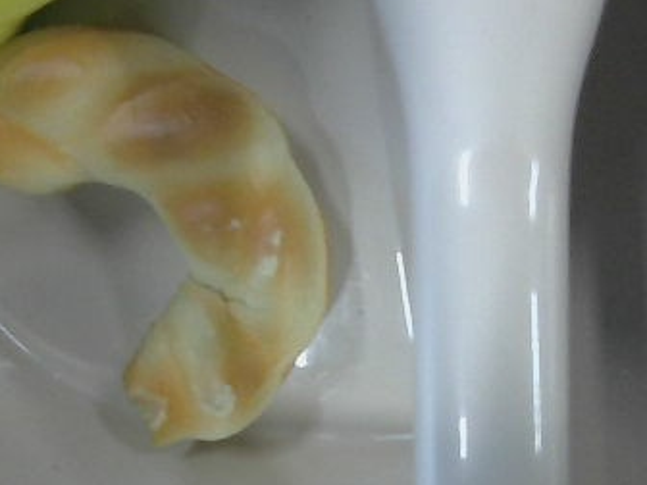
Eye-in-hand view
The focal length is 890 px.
For point <622, 76> versus point <10, 345>, the deeper object is point <10, 345>.
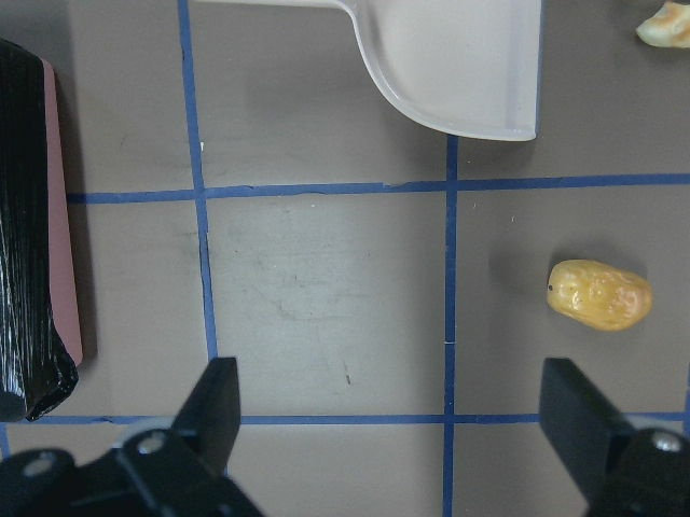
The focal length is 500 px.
For point <221, 477> versus point <98, 376>, the deeper object is point <98, 376>.
